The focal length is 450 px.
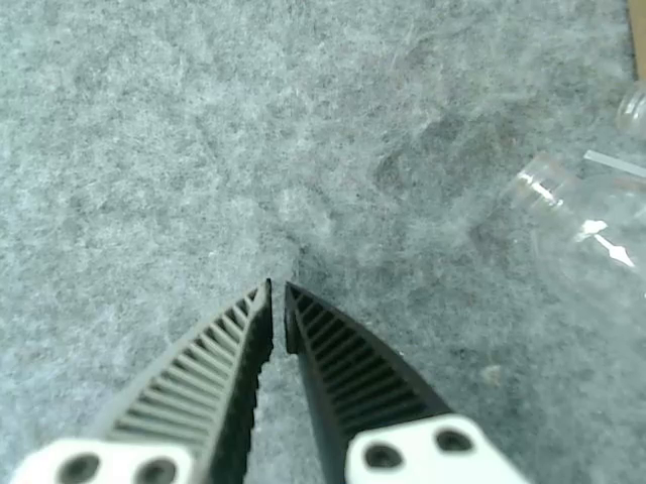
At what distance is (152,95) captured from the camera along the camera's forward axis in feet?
0.521

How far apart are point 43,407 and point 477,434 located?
0.429 feet

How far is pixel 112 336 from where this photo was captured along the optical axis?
14.4 cm

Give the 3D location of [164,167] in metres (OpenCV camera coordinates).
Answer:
(-0.053, -0.027, 0.154)

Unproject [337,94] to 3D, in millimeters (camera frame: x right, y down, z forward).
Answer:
(5, -53, 157)

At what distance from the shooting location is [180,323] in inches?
5.65

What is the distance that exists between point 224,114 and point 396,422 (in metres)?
0.117

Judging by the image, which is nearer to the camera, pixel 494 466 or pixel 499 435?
pixel 494 466

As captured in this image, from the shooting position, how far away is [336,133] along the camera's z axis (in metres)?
0.154

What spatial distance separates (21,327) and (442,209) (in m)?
0.140

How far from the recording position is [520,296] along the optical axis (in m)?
0.142

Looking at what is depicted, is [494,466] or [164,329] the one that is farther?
[164,329]

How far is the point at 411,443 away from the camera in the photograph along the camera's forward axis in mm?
73

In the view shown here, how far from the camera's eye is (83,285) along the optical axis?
0.483ft

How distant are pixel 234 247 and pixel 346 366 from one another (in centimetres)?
6.5

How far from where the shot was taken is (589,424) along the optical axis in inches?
5.31
